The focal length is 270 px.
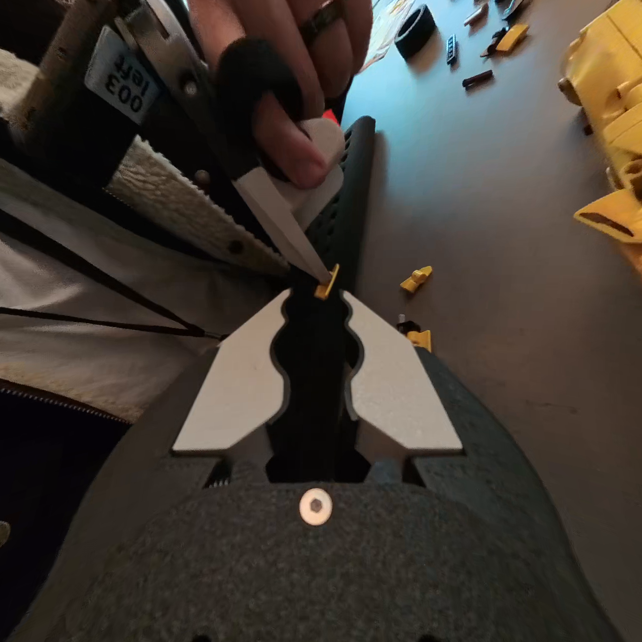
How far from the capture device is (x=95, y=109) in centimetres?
14.6

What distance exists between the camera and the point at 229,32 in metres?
0.11

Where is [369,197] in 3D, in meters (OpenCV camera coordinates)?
(0.051, -0.130, 0.284)

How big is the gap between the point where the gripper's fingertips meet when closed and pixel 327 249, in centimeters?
12.9

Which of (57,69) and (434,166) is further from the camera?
(434,166)

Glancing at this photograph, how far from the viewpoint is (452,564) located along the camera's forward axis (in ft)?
0.14

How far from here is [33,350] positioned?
19.7 centimetres

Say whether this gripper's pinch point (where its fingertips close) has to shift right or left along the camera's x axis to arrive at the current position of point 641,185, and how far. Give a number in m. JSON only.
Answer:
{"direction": "right", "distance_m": 0.111}

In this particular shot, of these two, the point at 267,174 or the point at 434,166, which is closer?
the point at 267,174

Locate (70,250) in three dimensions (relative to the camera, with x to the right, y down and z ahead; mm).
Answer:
(-207, -58, 222)

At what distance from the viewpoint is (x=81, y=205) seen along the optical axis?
23.2 cm

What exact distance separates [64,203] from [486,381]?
0.34 meters

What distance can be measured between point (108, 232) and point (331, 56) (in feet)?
0.79

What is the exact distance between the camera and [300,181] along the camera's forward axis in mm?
128

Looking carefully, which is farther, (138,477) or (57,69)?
(57,69)

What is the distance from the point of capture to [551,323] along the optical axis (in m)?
0.13

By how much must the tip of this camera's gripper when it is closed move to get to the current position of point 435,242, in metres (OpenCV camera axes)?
(0.085, -0.043, 0.045)

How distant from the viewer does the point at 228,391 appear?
0.08m

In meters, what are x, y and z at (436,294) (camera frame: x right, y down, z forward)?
(0.077, -0.018, 0.181)

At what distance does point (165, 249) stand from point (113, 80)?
0.530ft

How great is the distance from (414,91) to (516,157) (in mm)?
192

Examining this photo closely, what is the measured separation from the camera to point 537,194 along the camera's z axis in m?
0.16

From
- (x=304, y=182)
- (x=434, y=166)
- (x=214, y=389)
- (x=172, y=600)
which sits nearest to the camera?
(x=172, y=600)

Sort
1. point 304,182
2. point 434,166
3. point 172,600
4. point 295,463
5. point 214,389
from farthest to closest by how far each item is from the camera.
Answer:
point 434,166 > point 295,463 > point 304,182 > point 214,389 > point 172,600

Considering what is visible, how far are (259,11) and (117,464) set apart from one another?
0.17 metres

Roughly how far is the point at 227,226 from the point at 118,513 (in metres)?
0.27

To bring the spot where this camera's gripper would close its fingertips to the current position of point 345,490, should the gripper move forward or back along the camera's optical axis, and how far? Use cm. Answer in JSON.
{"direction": "back", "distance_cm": 10.1}
